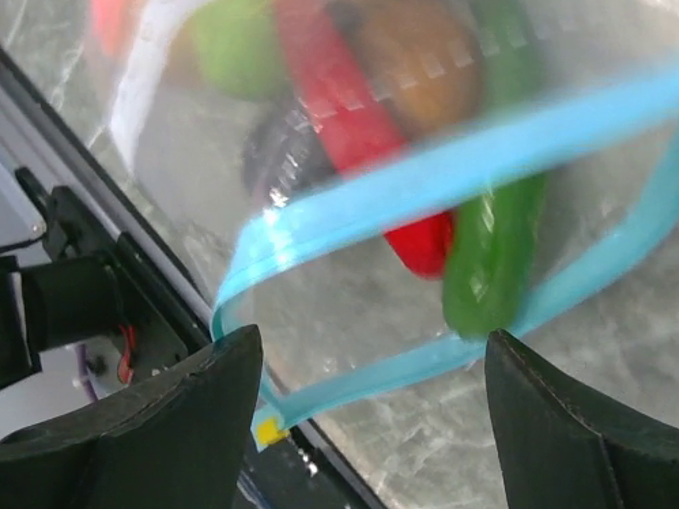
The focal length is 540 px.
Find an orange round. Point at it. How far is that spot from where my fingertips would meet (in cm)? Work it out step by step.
Where the fingertips would meet: at (369, 341), depth ~ 14.9 cm
Orange round: at (412, 45), depth ~ 21.7 cm
Ahead = object depth - fingertip depth = 21.7 - 14.9 = 6.8 cm
Right of the fingertips ~ 1.5 cm
Down from the fingertips ~ -11.2 cm
Distance = sqrt(ahead**2 + right**2 + down**2) = sqrt(6.8**2 + 1.5**2 + (-11.2)**2) = 13.2 cm
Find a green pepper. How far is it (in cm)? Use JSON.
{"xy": [491, 256], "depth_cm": 20.4}
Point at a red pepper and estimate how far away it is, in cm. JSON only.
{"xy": [358, 134], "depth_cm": 21.5}
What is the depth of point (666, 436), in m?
0.076
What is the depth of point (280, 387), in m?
0.344
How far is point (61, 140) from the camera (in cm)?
43.4
